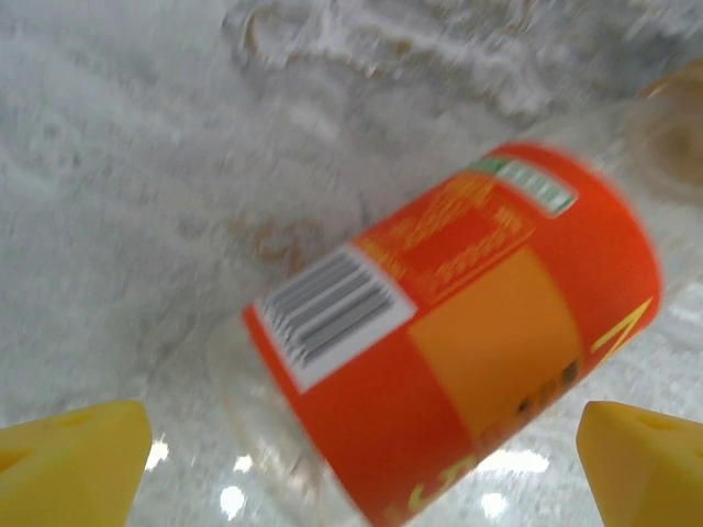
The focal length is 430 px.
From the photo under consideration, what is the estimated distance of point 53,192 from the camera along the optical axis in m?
0.119

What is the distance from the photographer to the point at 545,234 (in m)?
0.082

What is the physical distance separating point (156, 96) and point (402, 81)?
73 mm

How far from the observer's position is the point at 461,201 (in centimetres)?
9.0

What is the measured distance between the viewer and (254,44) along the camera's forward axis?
12.6cm

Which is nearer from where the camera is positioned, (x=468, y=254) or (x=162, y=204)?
(x=468, y=254)

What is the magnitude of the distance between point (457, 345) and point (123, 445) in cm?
6.8

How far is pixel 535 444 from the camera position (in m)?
0.146

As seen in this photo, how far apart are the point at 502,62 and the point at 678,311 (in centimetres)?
10.9

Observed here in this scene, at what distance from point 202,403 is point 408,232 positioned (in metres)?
0.084

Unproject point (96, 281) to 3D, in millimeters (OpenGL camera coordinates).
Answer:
(-74, -5, -121)

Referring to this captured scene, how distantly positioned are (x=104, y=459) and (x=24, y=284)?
0.221 feet

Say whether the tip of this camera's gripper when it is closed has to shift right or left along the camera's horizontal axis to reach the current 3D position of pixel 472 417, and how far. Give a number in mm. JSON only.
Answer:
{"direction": "right", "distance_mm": 19}

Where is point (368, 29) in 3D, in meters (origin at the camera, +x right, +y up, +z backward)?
(0.004, 0.072, -0.131)

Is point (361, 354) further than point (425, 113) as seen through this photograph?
No

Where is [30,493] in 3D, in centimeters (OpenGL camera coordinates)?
(-4.8, -3.4, -6.2)

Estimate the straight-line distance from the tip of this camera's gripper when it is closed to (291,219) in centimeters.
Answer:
6.5

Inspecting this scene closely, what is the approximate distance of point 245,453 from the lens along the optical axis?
130 millimetres

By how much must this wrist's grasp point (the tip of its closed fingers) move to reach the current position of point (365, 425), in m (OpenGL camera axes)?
(0.000, 0.008, 0.021)

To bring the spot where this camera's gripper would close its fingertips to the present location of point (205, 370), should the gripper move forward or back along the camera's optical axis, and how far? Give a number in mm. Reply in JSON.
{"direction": "forward", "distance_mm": 35}

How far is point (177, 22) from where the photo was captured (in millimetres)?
122

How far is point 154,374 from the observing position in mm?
125

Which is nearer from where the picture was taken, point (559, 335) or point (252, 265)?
point (559, 335)

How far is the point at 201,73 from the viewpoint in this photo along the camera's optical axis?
124mm

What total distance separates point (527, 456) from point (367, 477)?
0.320 ft
